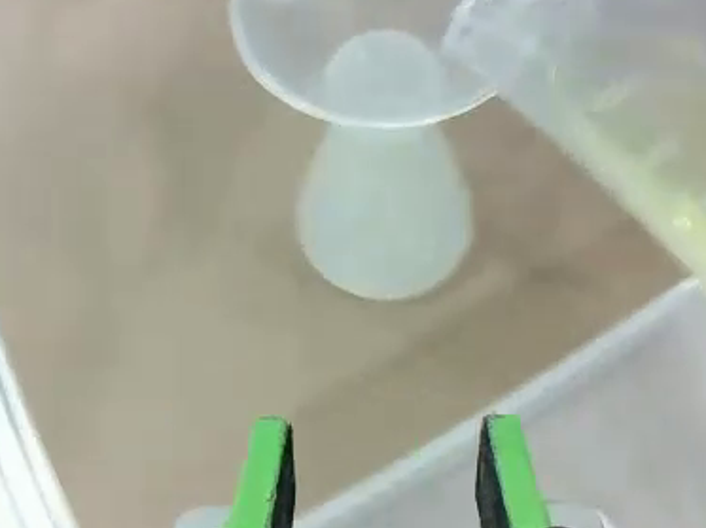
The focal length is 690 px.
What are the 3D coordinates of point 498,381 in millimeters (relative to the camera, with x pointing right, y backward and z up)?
(85, -388, -68)

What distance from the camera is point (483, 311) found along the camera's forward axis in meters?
0.400

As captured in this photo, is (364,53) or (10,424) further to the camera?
(10,424)

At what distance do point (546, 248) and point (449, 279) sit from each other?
0.064 metres

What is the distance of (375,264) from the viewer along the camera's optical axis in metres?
0.375

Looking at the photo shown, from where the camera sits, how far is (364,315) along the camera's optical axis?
1.319 feet

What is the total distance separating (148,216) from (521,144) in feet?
0.798

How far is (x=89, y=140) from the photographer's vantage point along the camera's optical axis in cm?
44.0

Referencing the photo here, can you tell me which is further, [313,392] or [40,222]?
[40,222]

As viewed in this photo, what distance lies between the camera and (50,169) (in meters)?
0.436

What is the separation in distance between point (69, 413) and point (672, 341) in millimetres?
375

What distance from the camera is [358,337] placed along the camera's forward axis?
0.398m

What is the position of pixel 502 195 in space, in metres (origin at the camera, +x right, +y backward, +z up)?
(0.093, -0.420, 0.043)

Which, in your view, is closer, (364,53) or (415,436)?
(364,53)

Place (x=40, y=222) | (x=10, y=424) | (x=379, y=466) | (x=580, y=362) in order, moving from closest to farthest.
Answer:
(x=580, y=362), (x=379, y=466), (x=40, y=222), (x=10, y=424)

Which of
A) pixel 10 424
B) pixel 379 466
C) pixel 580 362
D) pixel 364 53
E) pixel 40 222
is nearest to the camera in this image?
pixel 364 53

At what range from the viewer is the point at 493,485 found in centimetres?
13.1

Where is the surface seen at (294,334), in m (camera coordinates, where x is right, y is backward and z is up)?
(-0.034, -0.400, -0.041)

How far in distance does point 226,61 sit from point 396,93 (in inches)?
9.18

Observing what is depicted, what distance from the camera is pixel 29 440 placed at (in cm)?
52.1

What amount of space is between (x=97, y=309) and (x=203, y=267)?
7.3 centimetres

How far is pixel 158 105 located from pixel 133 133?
2.6cm

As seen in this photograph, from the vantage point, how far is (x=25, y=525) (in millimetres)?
502
